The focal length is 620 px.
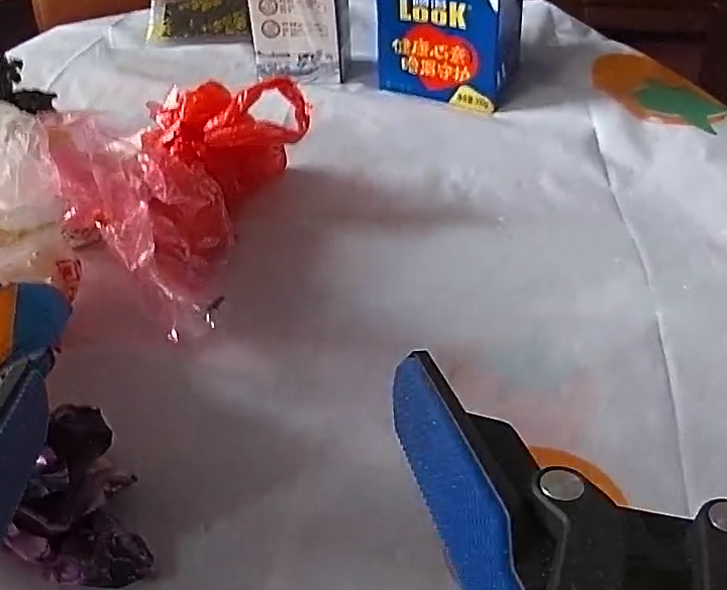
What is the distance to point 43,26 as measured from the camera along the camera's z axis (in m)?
1.071

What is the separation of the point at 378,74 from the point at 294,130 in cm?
14.4

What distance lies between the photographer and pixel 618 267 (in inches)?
9.26

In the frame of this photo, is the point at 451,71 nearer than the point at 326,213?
No

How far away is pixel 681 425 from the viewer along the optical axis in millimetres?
180

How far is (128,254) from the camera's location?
0.654ft

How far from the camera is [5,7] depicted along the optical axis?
2.223 metres

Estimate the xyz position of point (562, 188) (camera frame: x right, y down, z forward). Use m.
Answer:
(0.094, -0.046, 0.277)

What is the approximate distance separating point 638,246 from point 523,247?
0.169ft

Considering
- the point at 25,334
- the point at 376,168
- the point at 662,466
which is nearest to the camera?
the point at 25,334

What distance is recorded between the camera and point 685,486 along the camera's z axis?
16.5 centimetres

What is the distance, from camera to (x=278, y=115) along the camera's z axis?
32.6cm

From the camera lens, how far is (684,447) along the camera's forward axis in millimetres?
174

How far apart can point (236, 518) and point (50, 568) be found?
52mm

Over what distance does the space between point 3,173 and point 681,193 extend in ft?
0.914

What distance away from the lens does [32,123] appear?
0.458 feet

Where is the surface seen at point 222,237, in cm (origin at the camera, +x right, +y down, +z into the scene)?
(-4.9, -2.0, 21.2)

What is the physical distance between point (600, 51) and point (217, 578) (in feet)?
1.209

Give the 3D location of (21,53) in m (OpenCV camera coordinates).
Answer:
(-0.254, -0.181, 0.393)

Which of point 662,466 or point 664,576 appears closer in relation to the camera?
point 664,576

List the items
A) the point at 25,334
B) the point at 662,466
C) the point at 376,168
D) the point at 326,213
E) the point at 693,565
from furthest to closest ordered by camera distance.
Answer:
the point at 376,168 > the point at 326,213 > the point at 662,466 > the point at 25,334 > the point at 693,565

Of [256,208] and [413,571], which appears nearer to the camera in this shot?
[413,571]

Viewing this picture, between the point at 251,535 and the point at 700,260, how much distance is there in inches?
7.85
